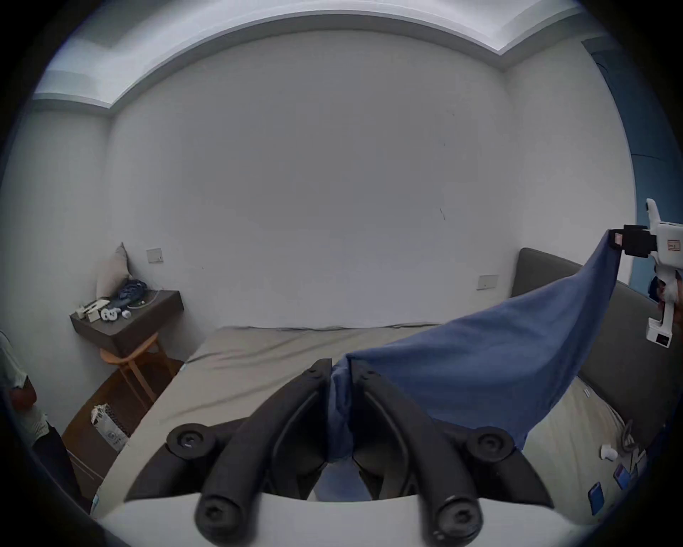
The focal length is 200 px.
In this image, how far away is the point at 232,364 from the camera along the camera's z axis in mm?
805

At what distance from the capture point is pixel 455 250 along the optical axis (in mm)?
1023

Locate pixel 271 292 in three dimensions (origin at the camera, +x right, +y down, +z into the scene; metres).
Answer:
(-0.390, 0.101, 1.074)

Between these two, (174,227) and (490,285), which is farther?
(490,285)

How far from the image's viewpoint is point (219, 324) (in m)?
1.138

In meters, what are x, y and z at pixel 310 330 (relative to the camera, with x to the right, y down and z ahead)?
(-0.180, 0.321, 1.123)

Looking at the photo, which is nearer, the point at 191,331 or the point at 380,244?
the point at 380,244

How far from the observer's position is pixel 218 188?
89.4cm

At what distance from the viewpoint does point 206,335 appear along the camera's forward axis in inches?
45.86

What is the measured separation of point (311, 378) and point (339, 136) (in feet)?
3.421

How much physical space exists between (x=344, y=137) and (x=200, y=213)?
875mm

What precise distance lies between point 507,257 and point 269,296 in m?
1.513

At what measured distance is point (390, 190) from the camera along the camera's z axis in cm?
92.8

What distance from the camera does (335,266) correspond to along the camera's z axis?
103.6 cm

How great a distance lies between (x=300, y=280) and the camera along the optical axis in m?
1.054

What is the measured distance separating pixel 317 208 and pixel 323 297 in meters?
0.463

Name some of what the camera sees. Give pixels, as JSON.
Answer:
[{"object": "person", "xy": [21, 393]}, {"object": "bedside shelf", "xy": [128, 317]}]

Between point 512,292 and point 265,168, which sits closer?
point 265,168
